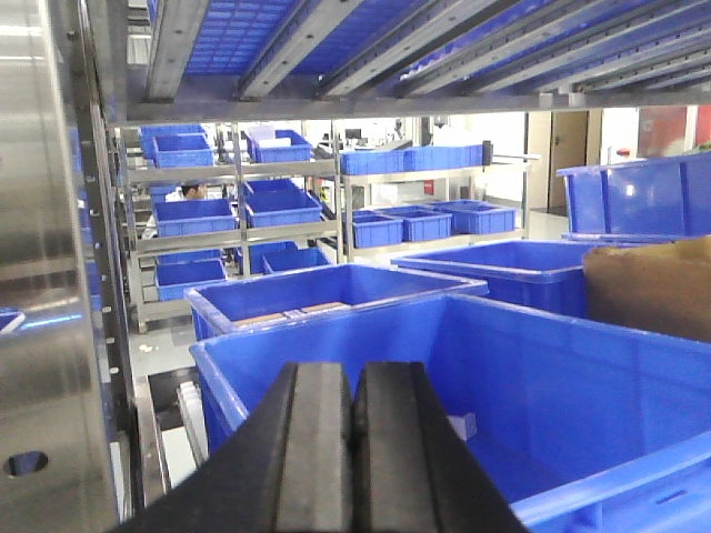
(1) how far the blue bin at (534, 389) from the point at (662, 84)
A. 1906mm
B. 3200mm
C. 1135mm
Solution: C
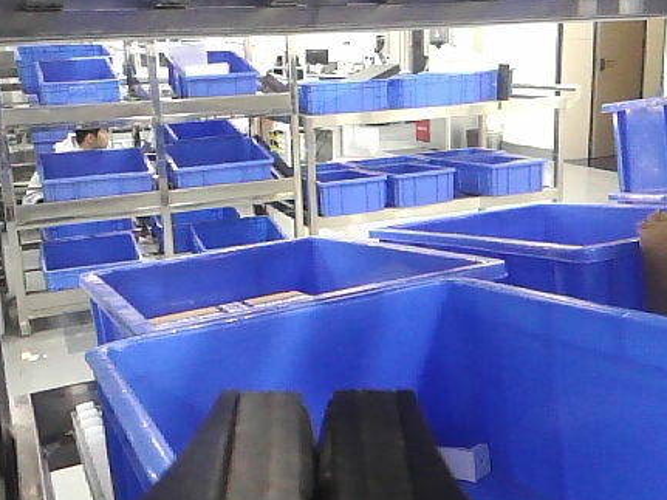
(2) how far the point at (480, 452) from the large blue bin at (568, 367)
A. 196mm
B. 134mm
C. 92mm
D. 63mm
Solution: B
